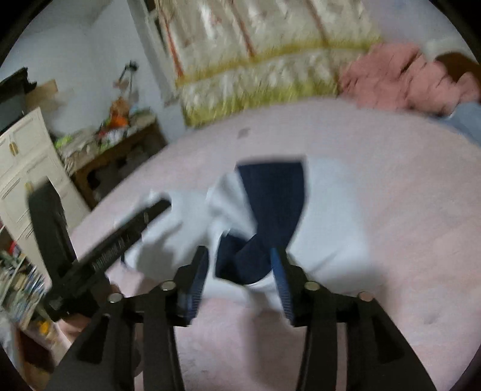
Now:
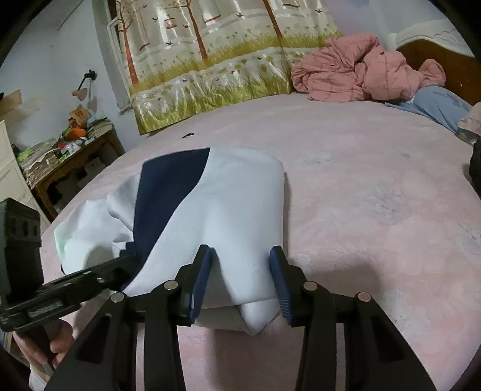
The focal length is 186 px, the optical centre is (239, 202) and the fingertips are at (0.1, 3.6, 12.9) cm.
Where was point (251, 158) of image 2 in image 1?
[333, 170]
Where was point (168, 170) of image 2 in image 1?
[272, 178]
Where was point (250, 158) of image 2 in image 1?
[332, 170]
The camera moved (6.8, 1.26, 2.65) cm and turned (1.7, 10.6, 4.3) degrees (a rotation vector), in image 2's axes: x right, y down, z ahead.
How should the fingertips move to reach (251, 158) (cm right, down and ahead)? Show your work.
In image 1: (333, 170)
Lens distortion: too large to triangulate
Estimated depth ≈ 22.6 cm
Right of the camera ≈ 1.5 cm
Down from the camera ≈ -5.5 cm
From the fingertips = (right, down, depth) − fingertips = (1.5, -5.5, 22.6) − (0.1, 3.6, 12.9) = (1.4, -9.1, 9.7) cm
Is that point where the fingertips would close? no
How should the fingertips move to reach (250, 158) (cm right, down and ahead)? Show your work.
In image 1: (332, 170)
Lens distortion: too large to triangulate
Estimated depth ≈ 22.5 cm
Right of the camera = (x − centre x) × depth / focal length = (250 − 239) × 22.5 / 186 = 1.3 cm
Down from the camera = (y − centre y) × depth / focal length = (158 − 202) × 22.5 / 186 = -5.3 cm
From the fingertips = (right, down, depth) − fingertips = (1.3, -5.3, 22.5) − (0.1, 3.6, 12.9) = (1.2, -8.9, 9.6) cm
Is that point where the fingertips would close? no
